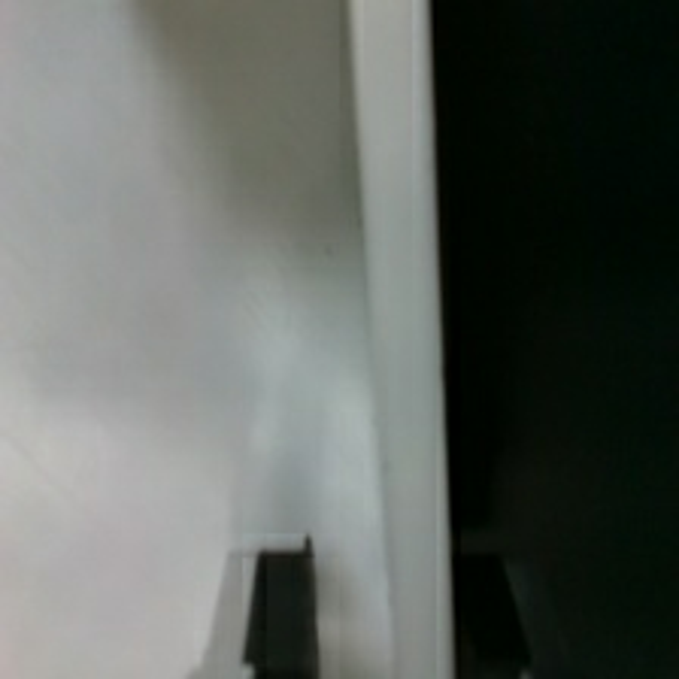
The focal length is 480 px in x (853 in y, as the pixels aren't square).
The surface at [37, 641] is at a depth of 8.5cm.
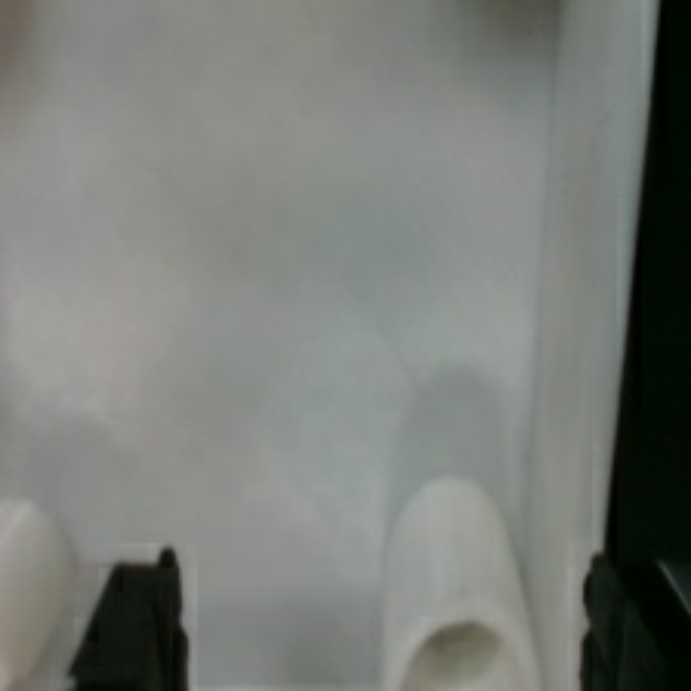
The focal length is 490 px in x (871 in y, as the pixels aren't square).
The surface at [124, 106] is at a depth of 10.4cm.
